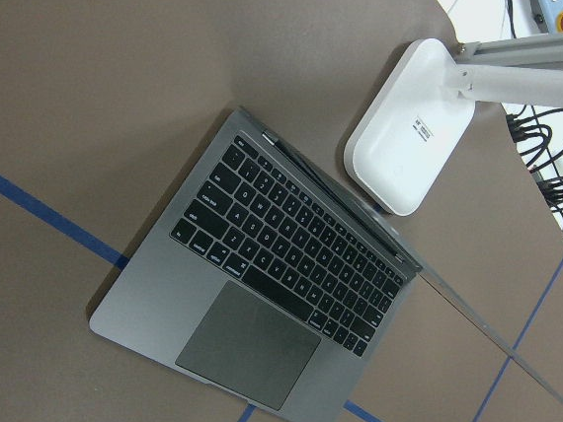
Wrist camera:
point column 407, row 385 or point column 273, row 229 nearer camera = point column 273, row 229
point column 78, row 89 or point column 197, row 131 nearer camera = point column 78, row 89
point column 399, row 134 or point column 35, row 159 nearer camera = point column 35, row 159
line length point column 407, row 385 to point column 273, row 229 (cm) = 31.1
